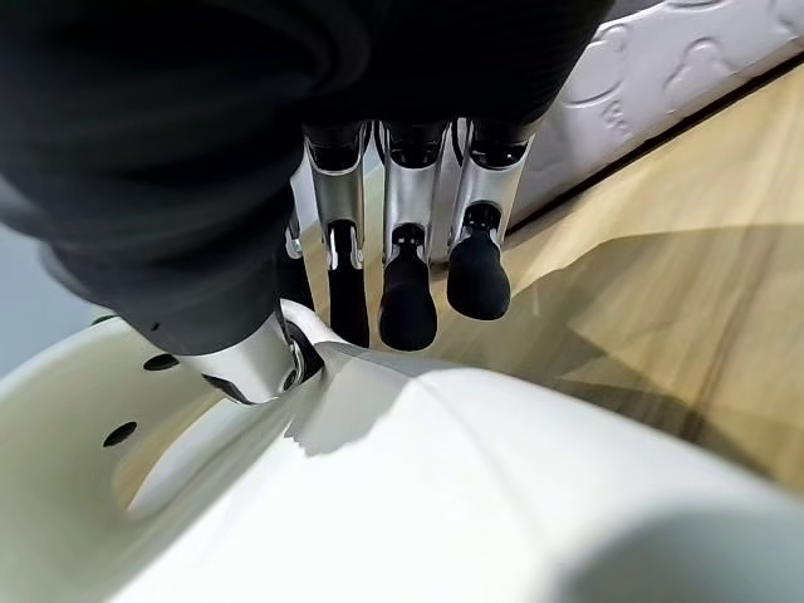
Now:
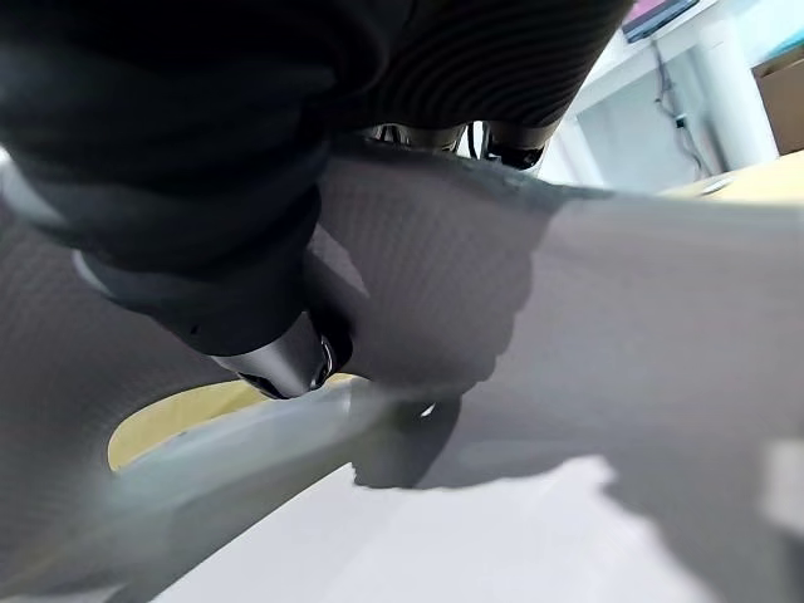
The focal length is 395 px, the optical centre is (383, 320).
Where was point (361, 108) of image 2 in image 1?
on the gripper
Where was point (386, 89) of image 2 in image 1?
on the gripper
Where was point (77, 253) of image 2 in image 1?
on the gripper
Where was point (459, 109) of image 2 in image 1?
on the gripper
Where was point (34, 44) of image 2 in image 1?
on the gripper
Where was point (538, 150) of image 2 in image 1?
on the gripper
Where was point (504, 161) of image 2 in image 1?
on the gripper
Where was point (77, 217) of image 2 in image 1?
on the gripper
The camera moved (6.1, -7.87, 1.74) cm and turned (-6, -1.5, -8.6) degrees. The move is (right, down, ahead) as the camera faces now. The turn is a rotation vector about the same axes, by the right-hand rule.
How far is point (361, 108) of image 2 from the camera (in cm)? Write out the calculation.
Match in image 1: it moves with the camera, so can't triangulate
Depth ≈ 7.5 cm
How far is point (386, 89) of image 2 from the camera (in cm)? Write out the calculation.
Match in image 1: it moves with the camera, so can't triangulate
Depth ≈ 7.1 cm
